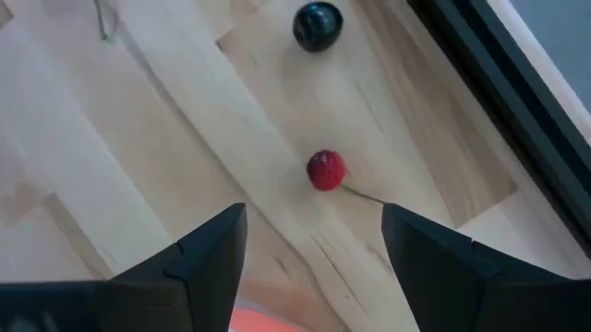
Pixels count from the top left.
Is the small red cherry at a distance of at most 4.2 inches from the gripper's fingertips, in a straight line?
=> Yes
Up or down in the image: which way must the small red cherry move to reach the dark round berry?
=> Up
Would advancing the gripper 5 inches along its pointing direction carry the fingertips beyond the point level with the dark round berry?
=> Yes
